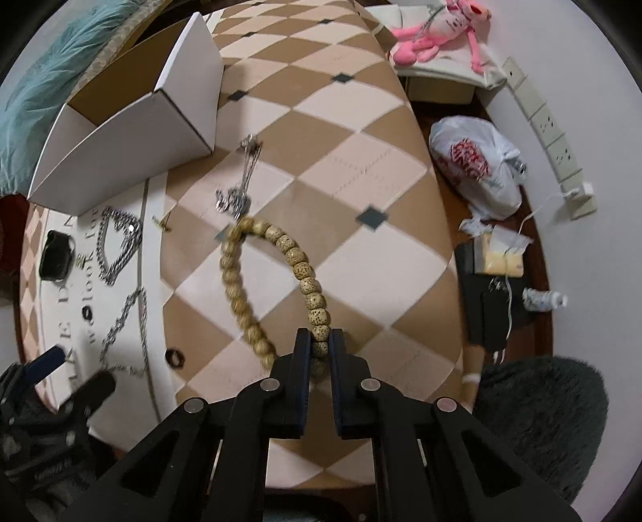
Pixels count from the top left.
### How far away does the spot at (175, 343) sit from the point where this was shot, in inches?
About 5.3 inches

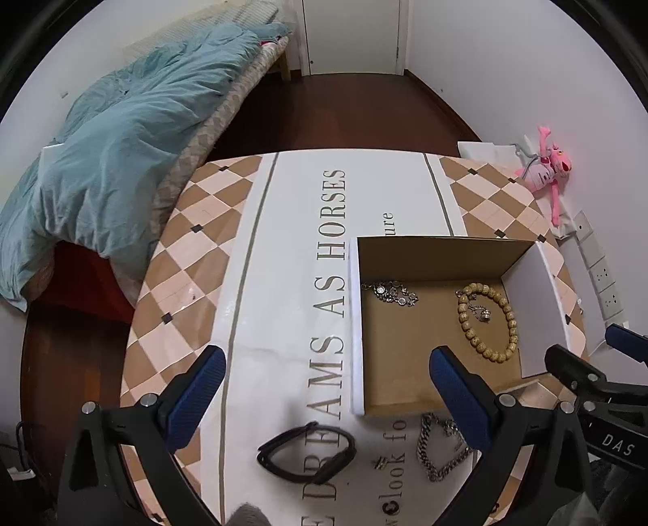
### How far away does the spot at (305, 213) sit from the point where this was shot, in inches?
About 11.1 inches

